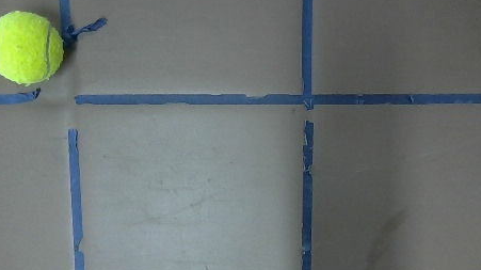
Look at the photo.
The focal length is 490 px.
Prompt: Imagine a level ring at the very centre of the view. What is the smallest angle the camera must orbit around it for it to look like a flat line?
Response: 83 deg.

